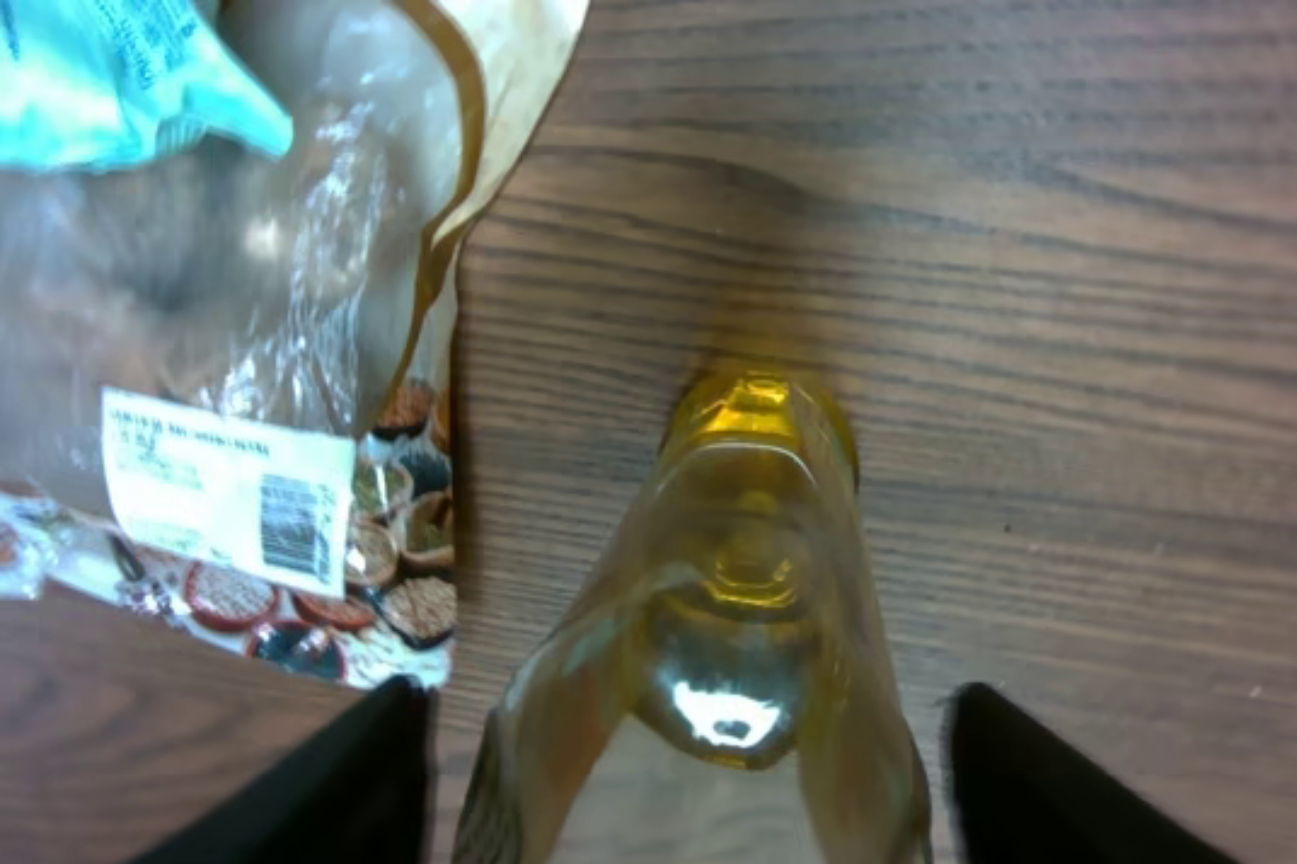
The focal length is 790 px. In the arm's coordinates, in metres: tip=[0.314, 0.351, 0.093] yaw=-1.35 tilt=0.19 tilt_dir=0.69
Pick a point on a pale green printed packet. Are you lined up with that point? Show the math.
Pale green printed packet: pixel (90, 83)
Going straight down, the gripper lands at: (747, 472)
Error right in the picture ~ -0.113 m
Error up in the picture ~ 0.082 m
Picture right, in the arm's axes = (cos(yaw), sin(yaw)) = (cos(-1.35), sin(-1.35)) = (0.219, -0.976)
Picture up, in the arm's axes = (-sin(yaw), cos(yaw)) = (0.976, 0.219)
Move = error right * picture right + error up * picture up = -0.113 * (0.219, -0.976) + 0.082 * (0.976, 0.219) = (0.055, 0.128) m
Goal = tip + move = (0.314, 0.351) + (0.055, 0.128) = (0.369, 0.479) m
Length of the move = sqrt(0.055**2 + 0.128**2) = 0.139 m
Lined up (within 0.02 m)? 0.139 >= 0.02, so no
